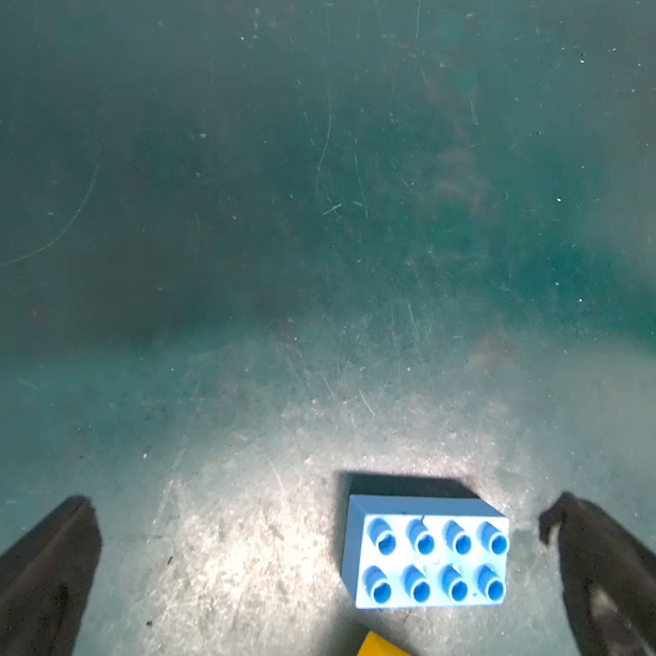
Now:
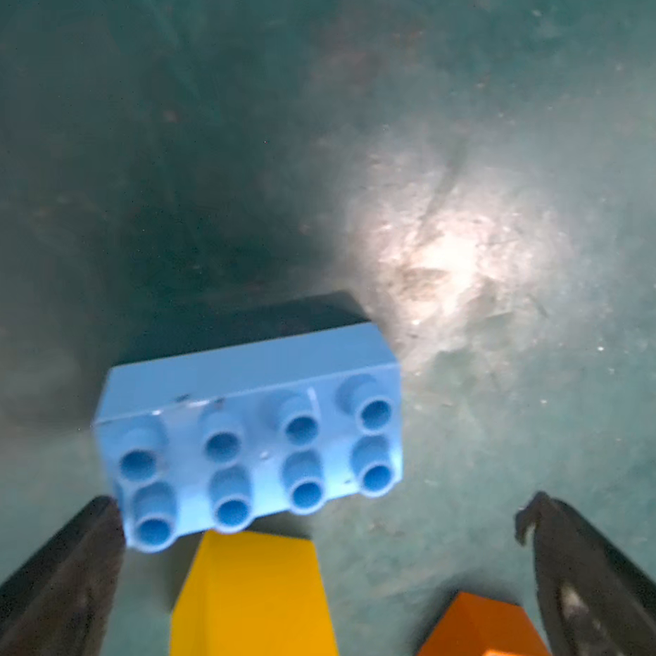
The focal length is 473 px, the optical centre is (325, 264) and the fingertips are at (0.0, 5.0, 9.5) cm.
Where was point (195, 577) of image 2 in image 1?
out of view
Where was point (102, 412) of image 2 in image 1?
[352, 515]
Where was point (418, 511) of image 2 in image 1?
out of view
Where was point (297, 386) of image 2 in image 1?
[459, 520]
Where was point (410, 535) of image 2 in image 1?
out of view
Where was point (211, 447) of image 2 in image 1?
[420, 544]
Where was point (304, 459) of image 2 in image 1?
[456, 571]
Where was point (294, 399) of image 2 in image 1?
[458, 527]
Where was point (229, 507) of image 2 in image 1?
[420, 588]
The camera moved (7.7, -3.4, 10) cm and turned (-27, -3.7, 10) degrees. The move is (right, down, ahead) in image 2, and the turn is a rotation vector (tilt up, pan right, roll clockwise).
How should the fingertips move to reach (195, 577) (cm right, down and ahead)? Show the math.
Match in image 1: out of view, so can't triangulate
Depth ≈ 12.2 cm
Right of the camera ≈ -3.4 cm
Down from the camera ≈ 7.6 cm
Offset = (right, down, depth) - fingertips = (-3.4, 7.6, 12.2) - (0.0, 5.0, 9.5) = (-3.4, 2.6, 2.7) cm
Would closing now pinch that exact spot? no
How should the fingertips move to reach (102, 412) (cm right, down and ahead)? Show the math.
Match in image 1: (352, 515)
Lens distortion: small
Corrected for the turn = (352, 515) rotated by (27, 3.7, -10) degrees = (399, 264)
Disparity in x = 399 - 102 = 297 px
Pixels from centre = 399 - 325 = 74 px
Depth = (focal length × move right - pixels from centre × move ahead) / disparity = (473 × 7.7 - 74 × 10) / 297 = (3642.1 - 740) / 297 = 2902.1 / 297 = 9.8 cm
Right of the camera ≈ -4.6 cm
Down from the camera ≈ 2.9 cm
Offset = (right, down, depth) - fingertips = (-4.6, 2.9, 9.8) - (0.0, 5.0, 9.5) = (-4.6, -2.1, 0.3) cm
Would closing now pinch that exact spot? no
